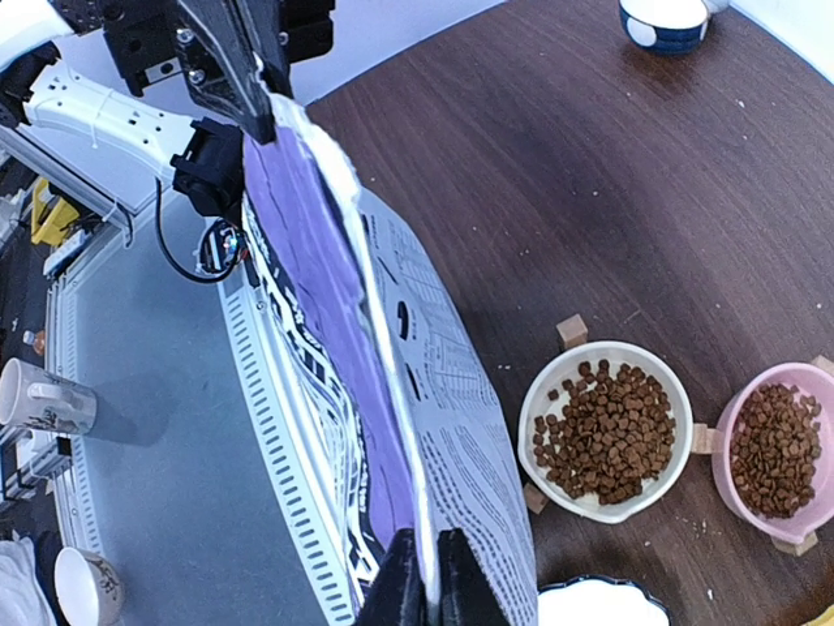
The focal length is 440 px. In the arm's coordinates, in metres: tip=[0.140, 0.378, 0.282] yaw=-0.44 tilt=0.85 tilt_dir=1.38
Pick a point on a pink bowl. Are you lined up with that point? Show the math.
Pink bowl: at (795, 374)
Where the gripper would land if lowered straight down: (522, 502)
Error right in the image ≈ 0.229 m
Error up in the image ≈ 0.066 m
Image right, in the arm's axes = (cos(yaw), sin(yaw)) = (cos(-0.44), sin(-0.44)) = (0.905, -0.426)
Image up, in the arm's axes = (-sin(yaw), cos(yaw)) = (0.426, 0.905)
Move = error right * image right + error up * image up = 0.229 * (0.905, -0.426) + 0.066 * (0.426, 0.905) = (0.235, -0.038) m
New position = tip + move = (0.140, 0.378) + (0.235, -0.038) = (0.375, 0.340) m
Length of the move = sqrt(0.235^2 + (-0.038)^2) = 0.238 m
Lined up (within 0.02 m)? 0.238 >= 0.02, so no
